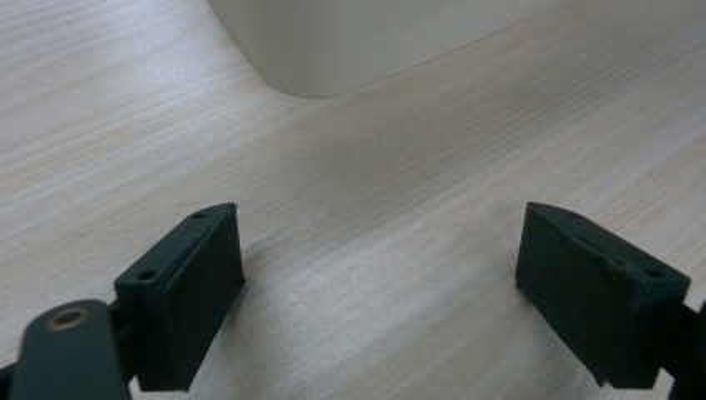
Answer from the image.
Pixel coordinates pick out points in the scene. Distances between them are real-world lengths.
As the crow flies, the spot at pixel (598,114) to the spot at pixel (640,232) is 4.9 cm.
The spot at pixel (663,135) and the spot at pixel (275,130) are 14.4 cm apart.
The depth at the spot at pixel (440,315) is 10.3 cm.
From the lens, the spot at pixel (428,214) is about 11.8 cm away.
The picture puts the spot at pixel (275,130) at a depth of 13.2 cm.
